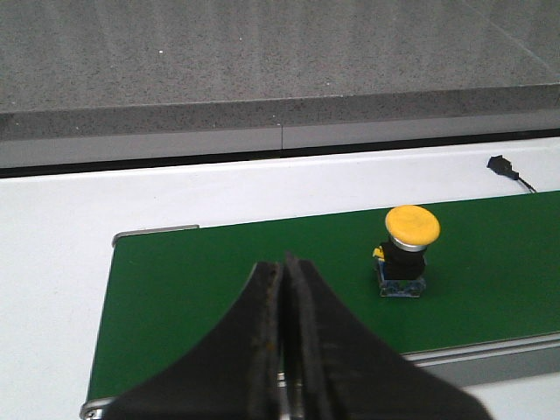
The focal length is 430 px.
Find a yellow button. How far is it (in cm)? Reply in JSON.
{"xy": [411, 223], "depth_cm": 31.5}
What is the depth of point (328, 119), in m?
0.57
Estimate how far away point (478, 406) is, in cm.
5.7
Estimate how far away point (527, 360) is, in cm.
34.9
